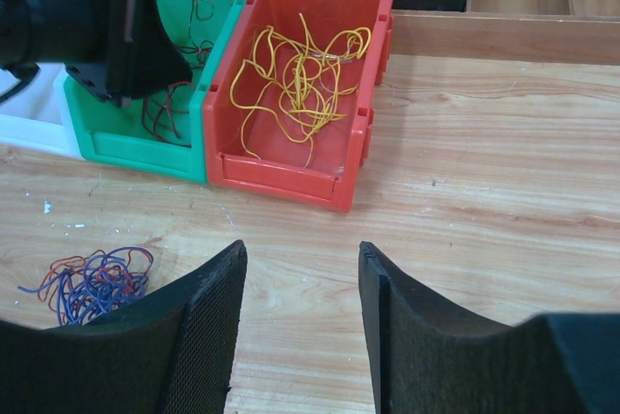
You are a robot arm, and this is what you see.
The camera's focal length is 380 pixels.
Operator: If the white plastic bin at (22, 125) were pushed a little toward the left edge of the frame, would it get farther from the centre? Answer in JSON.
Robot: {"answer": "yes"}
Operator: To drag the white plastic bin at (22, 125) toward the centre of the photo, which way should it be pulled, right or left? Answer in JSON.
Robot: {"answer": "right"}
Operator: Which half of the frame is the better place to drop a tool that must not touch the part of the green plastic bin at (114, 141), right or left? Answer in JSON.
Robot: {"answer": "right"}
